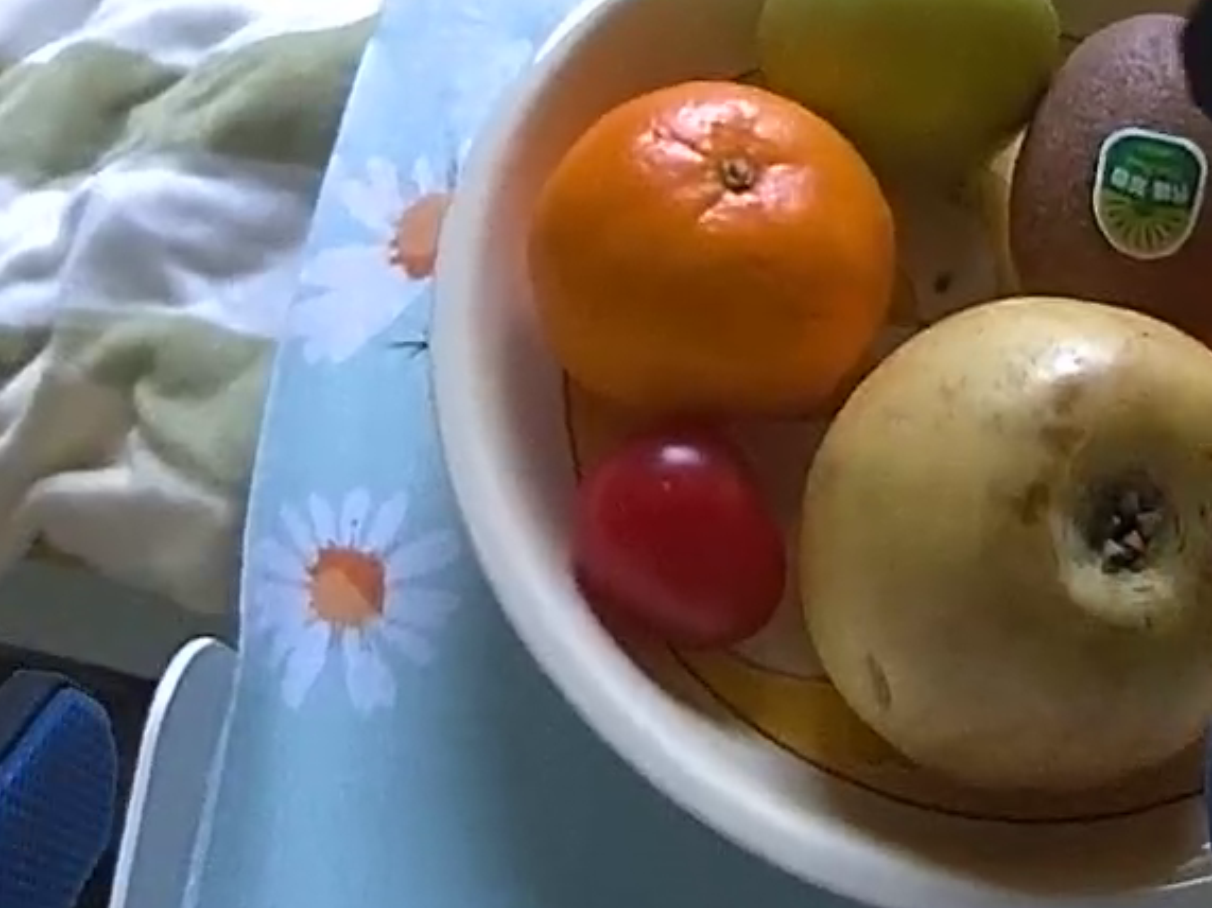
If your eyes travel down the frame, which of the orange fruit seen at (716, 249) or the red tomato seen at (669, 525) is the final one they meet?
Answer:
the red tomato
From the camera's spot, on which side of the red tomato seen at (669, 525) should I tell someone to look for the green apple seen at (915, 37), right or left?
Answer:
right
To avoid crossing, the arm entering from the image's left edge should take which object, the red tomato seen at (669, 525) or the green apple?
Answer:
the red tomato
